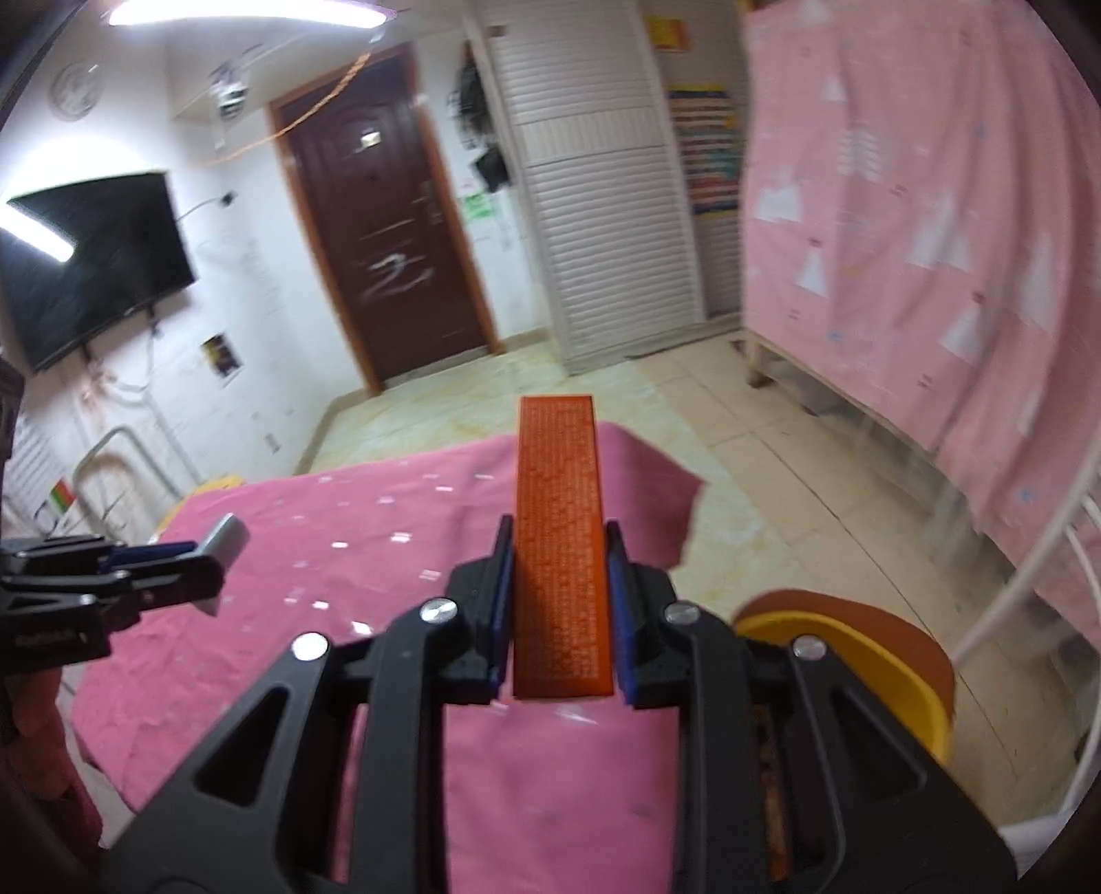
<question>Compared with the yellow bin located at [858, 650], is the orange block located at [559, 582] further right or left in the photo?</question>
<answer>Left.</answer>
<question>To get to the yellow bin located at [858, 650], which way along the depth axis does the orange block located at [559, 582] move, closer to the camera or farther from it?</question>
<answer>Farther.</answer>
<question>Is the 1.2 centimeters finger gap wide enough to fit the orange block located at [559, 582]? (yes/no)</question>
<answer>No.</answer>
